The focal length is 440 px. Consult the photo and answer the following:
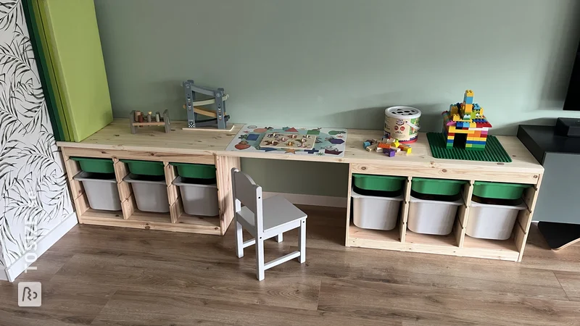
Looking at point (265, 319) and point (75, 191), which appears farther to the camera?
point (75, 191)

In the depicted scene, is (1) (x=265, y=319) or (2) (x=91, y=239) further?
(2) (x=91, y=239)

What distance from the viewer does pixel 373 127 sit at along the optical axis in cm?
255

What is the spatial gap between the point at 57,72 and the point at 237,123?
3.28 ft

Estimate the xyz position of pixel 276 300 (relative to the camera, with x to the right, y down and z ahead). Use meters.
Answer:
(-0.06, 0.64, 2.02)

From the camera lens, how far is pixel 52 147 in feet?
7.87

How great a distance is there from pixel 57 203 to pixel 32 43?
88 cm

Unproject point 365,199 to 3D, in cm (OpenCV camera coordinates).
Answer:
(40, 19, 231)

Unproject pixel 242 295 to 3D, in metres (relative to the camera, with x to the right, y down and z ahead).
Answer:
(-0.22, 0.62, 2.05)

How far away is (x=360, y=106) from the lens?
8.23 ft

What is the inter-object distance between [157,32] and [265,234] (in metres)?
1.33

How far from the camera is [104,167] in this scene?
8.23ft

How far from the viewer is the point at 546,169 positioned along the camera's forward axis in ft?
6.80

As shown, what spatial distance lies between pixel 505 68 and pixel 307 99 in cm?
107

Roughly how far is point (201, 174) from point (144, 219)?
0.49 metres

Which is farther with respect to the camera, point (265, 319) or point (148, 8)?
point (148, 8)

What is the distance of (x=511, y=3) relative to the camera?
217 cm

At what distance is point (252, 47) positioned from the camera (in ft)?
8.07

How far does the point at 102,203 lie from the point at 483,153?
2.16 metres

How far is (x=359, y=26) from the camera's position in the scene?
7.64 feet

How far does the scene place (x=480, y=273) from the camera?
219 cm
